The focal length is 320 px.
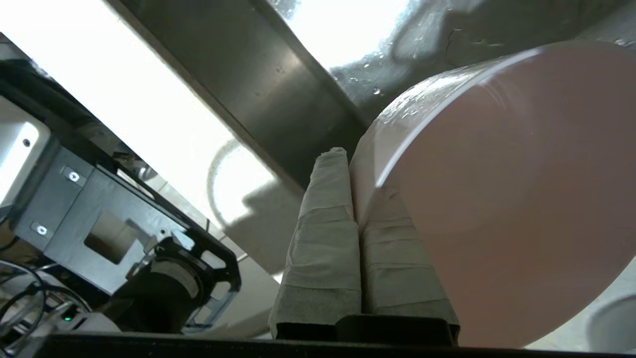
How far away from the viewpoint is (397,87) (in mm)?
423

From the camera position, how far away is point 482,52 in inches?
15.23

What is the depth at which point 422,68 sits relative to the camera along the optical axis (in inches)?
16.01

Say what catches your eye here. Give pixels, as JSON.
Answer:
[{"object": "pale pink bowl", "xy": [497, 198]}]
